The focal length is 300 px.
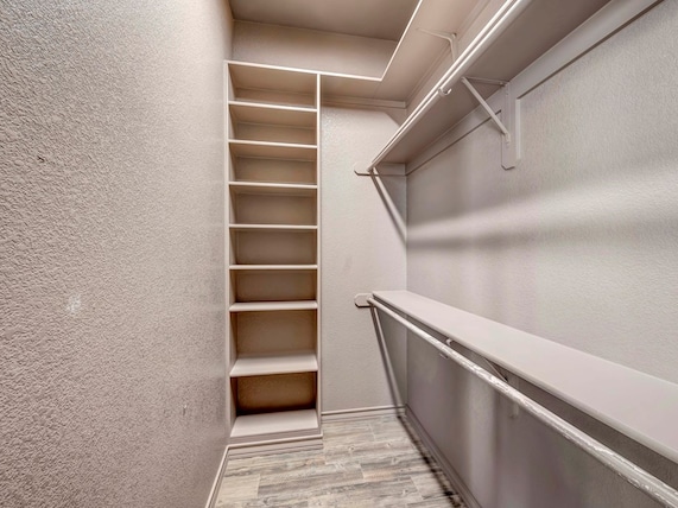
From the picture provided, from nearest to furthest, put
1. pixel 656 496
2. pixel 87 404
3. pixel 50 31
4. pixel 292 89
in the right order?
1. pixel 656 496
2. pixel 50 31
3. pixel 87 404
4. pixel 292 89

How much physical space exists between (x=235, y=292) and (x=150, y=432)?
3.88ft

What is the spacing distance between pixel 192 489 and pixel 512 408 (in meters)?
1.24

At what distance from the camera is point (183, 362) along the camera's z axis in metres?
1.11

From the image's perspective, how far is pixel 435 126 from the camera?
1.41 meters

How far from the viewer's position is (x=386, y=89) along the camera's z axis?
2.04m

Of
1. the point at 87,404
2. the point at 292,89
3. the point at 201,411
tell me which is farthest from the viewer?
the point at 292,89

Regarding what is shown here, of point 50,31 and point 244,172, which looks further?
point 244,172

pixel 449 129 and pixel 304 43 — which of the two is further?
pixel 304 43

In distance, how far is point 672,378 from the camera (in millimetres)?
591

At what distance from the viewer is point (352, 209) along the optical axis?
7.01 feet

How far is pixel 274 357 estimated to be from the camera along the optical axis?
2001 mm

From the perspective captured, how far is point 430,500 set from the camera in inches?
55.3

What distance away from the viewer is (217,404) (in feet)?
5.21

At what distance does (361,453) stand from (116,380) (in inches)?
60.0

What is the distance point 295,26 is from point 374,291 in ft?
6.11

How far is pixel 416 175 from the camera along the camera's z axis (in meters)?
1.98

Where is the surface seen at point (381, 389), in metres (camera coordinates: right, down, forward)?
(0.32, 0.98, 2.18)

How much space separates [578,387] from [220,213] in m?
1.63

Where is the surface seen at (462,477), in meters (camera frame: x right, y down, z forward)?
(0.59, 1.06, 1.41)

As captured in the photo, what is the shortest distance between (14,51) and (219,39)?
57.4 inches

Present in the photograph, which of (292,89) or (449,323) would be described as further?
(292,89)

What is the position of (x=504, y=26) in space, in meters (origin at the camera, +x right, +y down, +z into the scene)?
(0.38, -0.52, 0.68)
